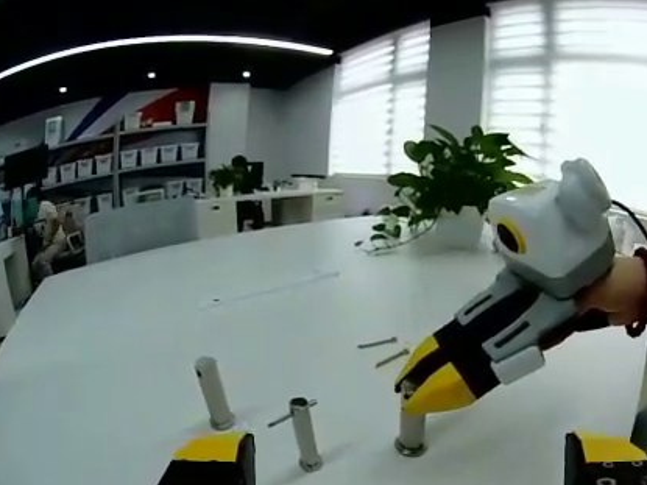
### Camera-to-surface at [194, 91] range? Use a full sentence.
The camera sees the surface at [194, 91] at a depth of 5.08 m.

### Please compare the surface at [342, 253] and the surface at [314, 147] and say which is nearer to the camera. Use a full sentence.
Comparing how far the surface at [342, 253] and the surface at [314, 147] are from the camera, the nearer is the surface at [342, 253].

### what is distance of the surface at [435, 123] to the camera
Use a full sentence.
The distance from the camera to the surface at [435, 123] is 2.91 m.

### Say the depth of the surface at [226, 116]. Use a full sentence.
From the lens, the surface at [226, 116] is about 5.35 m away.

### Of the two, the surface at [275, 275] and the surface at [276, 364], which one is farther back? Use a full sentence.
Of the surface at [275, 275] and the surface at [276, 364], the more distant from the viewpoint is the surface at [275, 275].

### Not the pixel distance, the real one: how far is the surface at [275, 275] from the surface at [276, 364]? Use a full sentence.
A string stretched from the surface at [275, 275] to the surface at [276, 364] would measure 0.33 m.

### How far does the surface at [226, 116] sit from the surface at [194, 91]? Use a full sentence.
distance from the surface at [194, 91] to the surface at [226, 116] is roughly 0.81 m

